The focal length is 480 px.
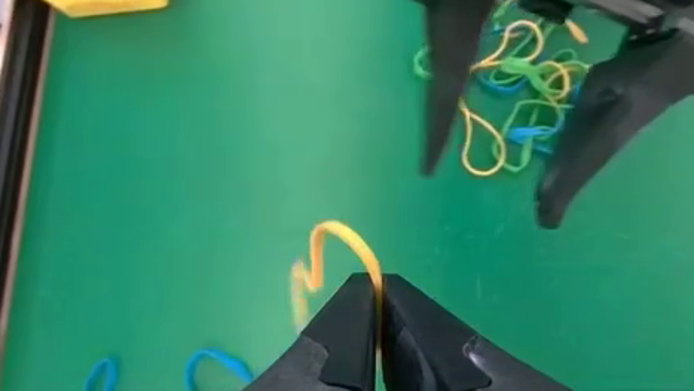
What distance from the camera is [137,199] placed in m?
0.37

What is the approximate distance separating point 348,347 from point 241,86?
1.155 ft

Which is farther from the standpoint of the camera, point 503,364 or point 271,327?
point 271,327

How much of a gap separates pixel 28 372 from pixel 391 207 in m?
0.29

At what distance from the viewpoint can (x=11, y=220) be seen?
0.36 meters

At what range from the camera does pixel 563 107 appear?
1.180 ft

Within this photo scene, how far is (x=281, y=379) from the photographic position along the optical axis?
0.06 metres

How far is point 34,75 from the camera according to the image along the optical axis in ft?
1.32

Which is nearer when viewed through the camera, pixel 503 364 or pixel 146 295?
pixel 503 364

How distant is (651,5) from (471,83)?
0.690 feet

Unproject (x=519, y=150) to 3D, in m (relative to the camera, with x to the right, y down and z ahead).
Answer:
(0.127, -0.033, 0.362)

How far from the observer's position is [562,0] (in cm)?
19.9

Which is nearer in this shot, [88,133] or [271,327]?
[271,327]

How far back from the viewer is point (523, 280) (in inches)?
13.12

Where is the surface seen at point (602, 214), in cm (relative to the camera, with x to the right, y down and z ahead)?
(18.1, 1.4, 34.5)

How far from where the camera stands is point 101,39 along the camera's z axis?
41.5 cm

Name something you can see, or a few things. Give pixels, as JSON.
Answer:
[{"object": "yellow rubber band", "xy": [347, 251]}]

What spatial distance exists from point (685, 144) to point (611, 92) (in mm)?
238
